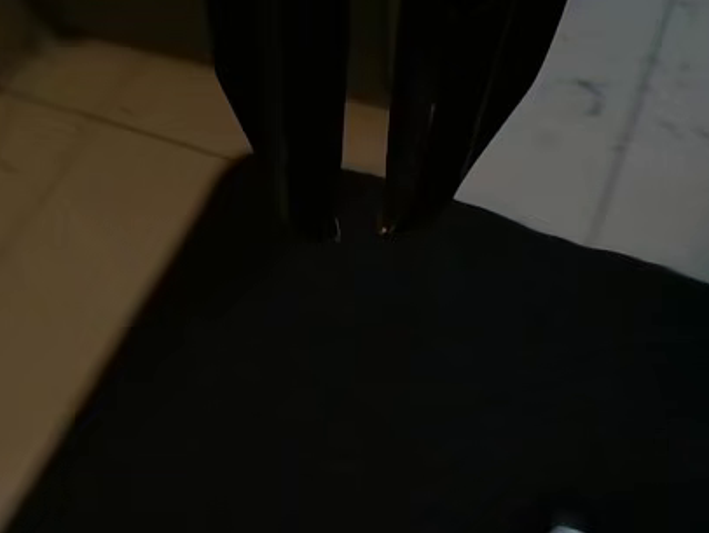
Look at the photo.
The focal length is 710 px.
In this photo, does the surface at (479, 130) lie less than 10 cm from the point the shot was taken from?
Yes
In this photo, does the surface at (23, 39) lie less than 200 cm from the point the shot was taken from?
Yes
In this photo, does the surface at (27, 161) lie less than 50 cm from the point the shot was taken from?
No
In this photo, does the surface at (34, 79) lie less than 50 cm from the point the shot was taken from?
No
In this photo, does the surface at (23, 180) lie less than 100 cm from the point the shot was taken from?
Yes
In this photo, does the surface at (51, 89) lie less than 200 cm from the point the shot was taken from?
Yes
